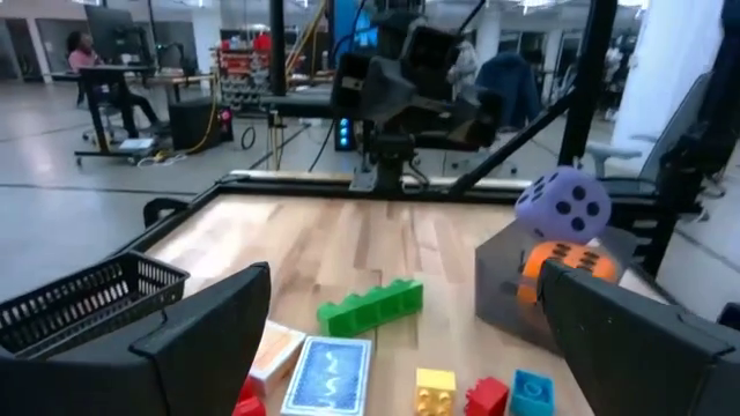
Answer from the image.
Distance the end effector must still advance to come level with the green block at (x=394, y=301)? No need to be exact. Approximately 0.27 m.
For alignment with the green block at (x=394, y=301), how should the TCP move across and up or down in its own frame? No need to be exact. 0.01 m right; 0.18 m down.
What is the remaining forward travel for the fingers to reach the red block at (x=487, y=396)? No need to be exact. Approximately 0.13 m.
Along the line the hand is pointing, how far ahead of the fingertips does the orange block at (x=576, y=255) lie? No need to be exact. Approximately 0.26 m.
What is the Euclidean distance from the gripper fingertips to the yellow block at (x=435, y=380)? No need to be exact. Approximately 0.24 m.
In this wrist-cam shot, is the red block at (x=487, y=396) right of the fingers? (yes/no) Yes.
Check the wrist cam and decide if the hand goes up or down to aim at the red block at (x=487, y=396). Down.
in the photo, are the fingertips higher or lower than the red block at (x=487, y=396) Higher.
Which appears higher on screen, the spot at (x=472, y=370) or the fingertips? The fingertips.
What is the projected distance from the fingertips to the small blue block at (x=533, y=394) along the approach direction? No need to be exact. Approximately 0.14 m.
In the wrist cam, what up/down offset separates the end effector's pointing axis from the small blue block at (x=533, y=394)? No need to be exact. 0.19 m down.
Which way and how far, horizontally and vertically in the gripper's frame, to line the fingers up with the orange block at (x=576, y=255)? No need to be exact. 0.20 m right; 0.12 m down.
